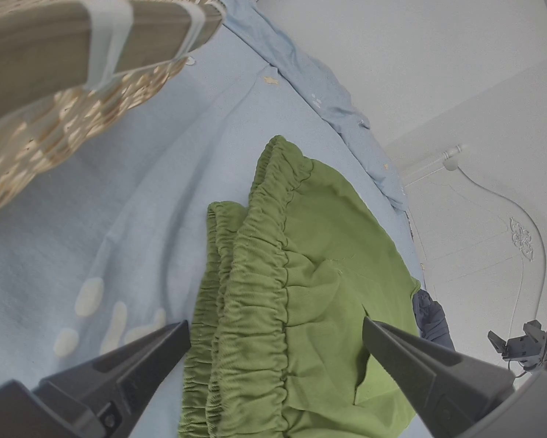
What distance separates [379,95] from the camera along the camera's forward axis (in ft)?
3.939

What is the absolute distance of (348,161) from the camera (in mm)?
451

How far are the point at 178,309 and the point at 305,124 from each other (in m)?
0.342

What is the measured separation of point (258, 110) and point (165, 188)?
0.173 metres

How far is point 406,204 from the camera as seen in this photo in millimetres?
732

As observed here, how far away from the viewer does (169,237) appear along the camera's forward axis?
8.9cm

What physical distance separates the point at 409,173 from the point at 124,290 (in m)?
1.494

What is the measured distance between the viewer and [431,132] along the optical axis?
1.180m

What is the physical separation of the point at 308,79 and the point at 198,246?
504 mm

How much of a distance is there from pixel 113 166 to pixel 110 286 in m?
0.059

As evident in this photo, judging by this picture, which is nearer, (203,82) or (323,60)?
(203,82)

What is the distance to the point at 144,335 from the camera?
0.061 meters

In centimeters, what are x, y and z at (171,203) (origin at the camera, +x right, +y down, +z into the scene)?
(-5.6, -0.9, 9.7)

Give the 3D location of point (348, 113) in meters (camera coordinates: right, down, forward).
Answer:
(0.228, -0.327, 0.520)

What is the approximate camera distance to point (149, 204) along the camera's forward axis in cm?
8.7

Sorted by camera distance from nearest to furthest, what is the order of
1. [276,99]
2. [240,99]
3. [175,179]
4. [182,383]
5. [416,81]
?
[182,383], [175,179], [240,99], [276,99], [416,81]

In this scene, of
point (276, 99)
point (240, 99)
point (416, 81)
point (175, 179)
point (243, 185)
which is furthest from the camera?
point (416, 81)

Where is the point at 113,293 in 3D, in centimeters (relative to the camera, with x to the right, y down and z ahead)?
(-6.6, 2.9, 6.0)

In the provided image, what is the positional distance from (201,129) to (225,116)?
40mm

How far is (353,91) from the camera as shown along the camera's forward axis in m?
1.220

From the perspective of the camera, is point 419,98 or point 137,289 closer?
point 137,289

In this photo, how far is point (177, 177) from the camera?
0.106 meters

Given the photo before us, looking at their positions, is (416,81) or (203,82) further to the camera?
(416,81)
